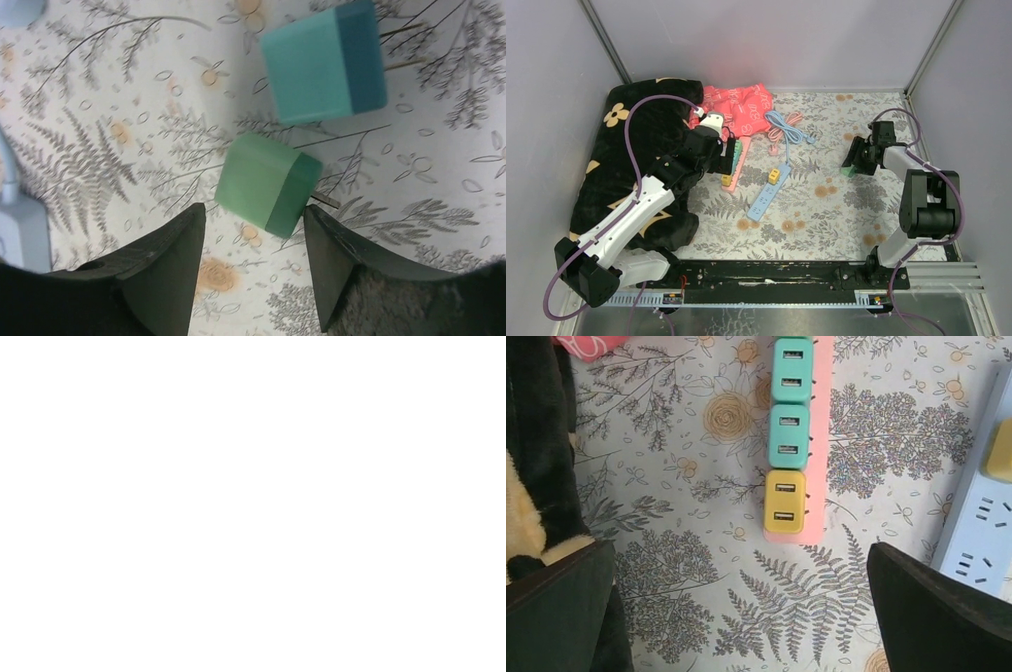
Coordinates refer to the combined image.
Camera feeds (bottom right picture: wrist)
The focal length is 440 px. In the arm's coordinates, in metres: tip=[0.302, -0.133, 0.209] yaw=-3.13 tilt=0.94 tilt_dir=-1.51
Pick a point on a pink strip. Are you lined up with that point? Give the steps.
Pink strip: pixel (827, 366)
Where the gripper would land if lowered vertically: (762, 533)
Error right in the image ~ 0.048 m
Error up in the image ~ 0.123 m
Image right, in the arm's axes = (cos(yaw), sin(yaw)) = (cos(-3.13), sin(-3.13)) = (-1.000, -0.012)
Image up, in the arm's axes = (-sin(yaw), cos(yaw)) = (0.012, -1.000)
Move = error right * image right + error up * image up = 0.048 * (-1.000, -0.012) + 0.123 * (0.012, -1.000) = (-0.047, -0.124) m
New position = tip + move = (0.302, -0.133) + (-0.047, -0.124) = (0.255, -0.257) m
Length of the move = sqrt((-0.047)**2 + (-0.124)**2) = 0.133 m
Lined up (within 0.02 m)? 0.133 >= 0.02, so no
